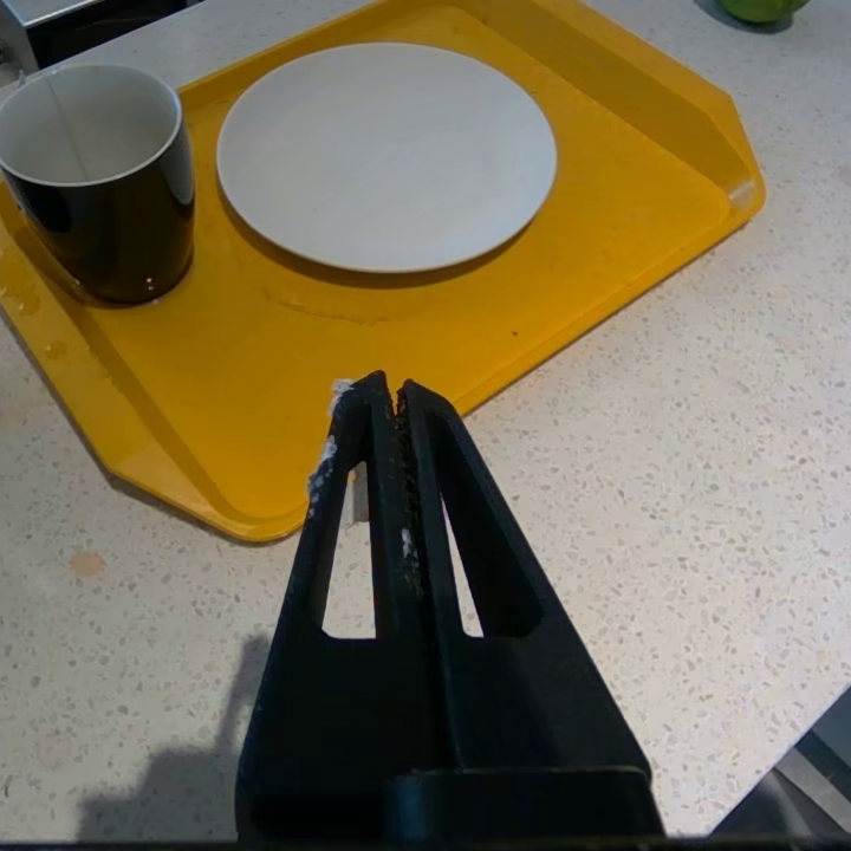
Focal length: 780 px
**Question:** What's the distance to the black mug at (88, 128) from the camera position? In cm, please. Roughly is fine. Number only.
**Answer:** 40

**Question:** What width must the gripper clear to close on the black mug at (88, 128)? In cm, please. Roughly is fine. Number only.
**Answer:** 9

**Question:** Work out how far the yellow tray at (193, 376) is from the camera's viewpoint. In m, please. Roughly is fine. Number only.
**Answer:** 0.40

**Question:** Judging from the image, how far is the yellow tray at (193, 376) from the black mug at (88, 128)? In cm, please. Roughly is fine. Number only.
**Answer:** 14

